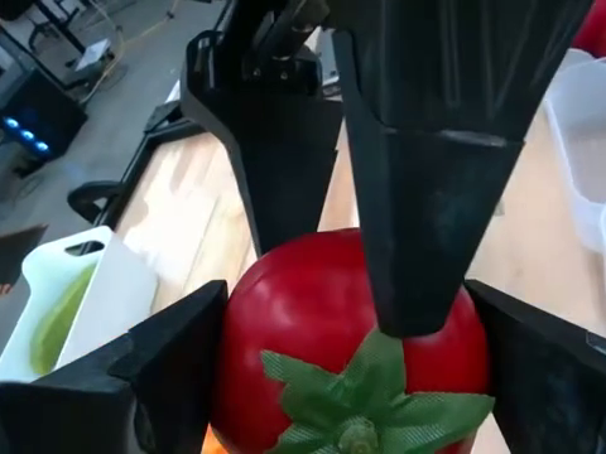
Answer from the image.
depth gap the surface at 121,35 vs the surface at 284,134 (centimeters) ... 430
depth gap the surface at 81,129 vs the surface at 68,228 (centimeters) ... 91
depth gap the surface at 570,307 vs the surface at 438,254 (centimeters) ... 19
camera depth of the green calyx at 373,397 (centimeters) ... 7
